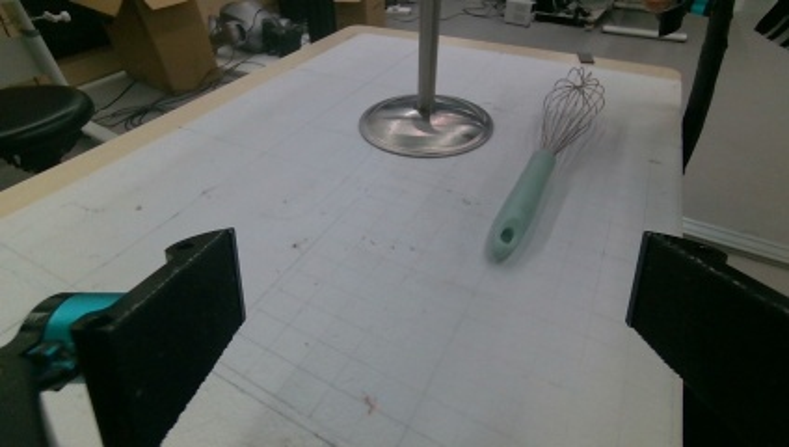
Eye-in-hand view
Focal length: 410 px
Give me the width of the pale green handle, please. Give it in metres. I'd put it at 0.022m.
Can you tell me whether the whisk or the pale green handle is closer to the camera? the pale green handle
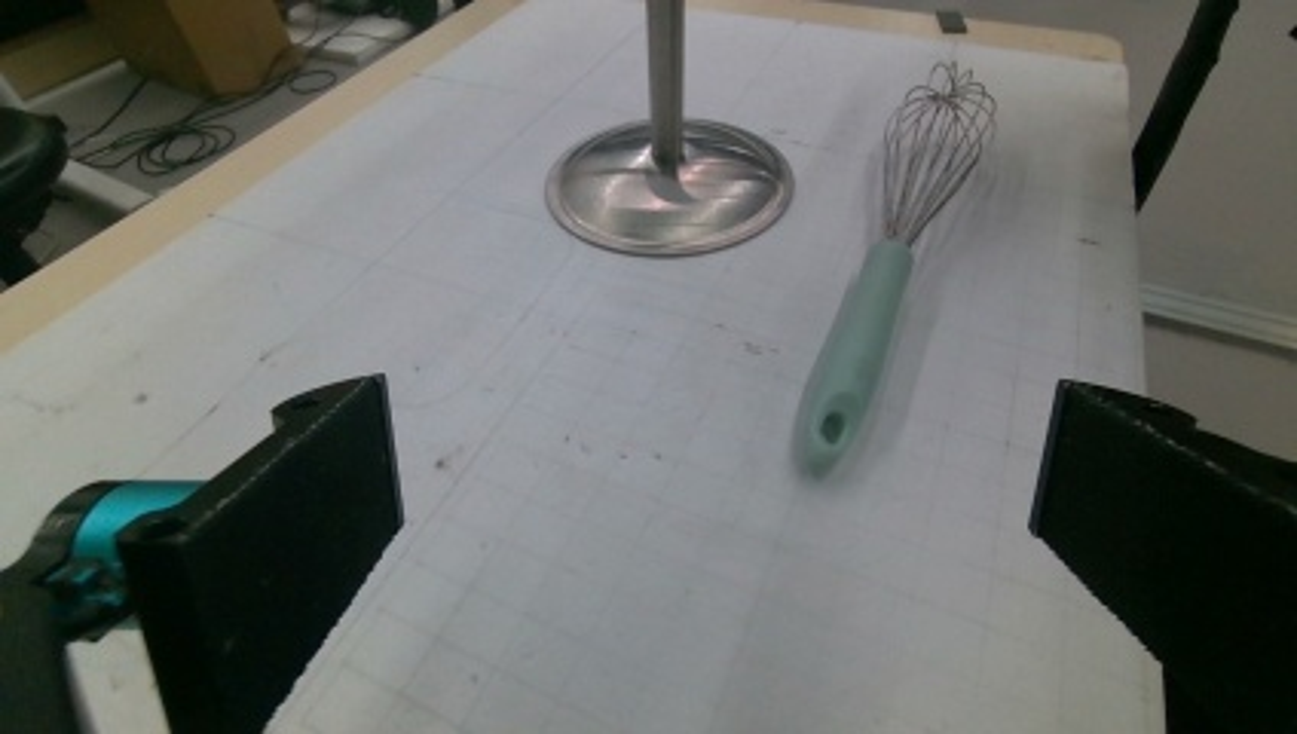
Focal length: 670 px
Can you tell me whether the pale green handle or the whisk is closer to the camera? the pale green handle
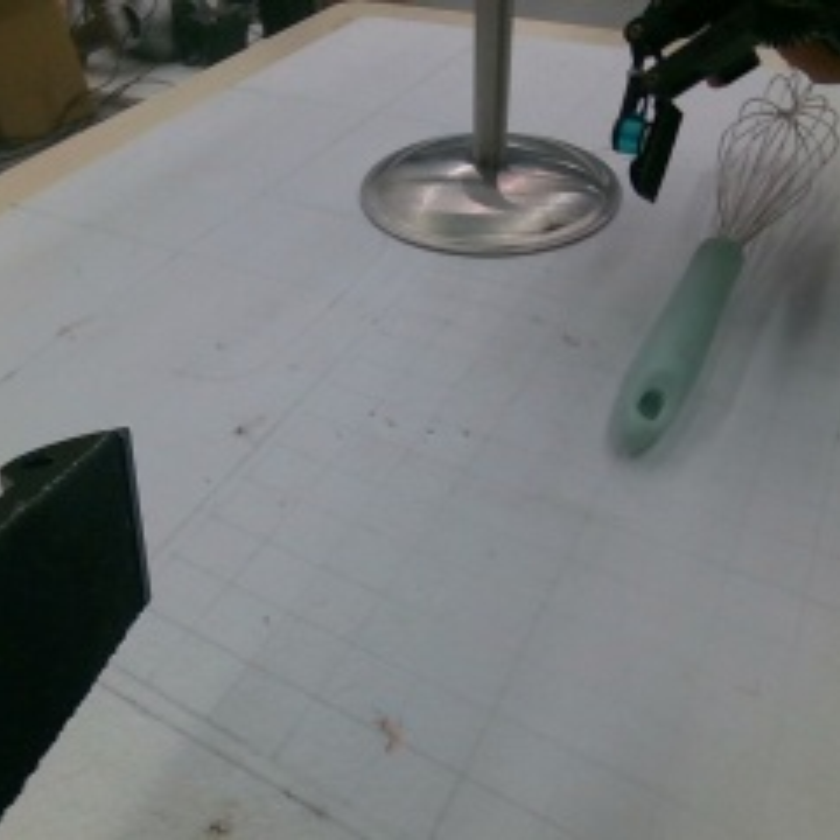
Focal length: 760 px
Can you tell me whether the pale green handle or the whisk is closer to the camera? the pale green handle
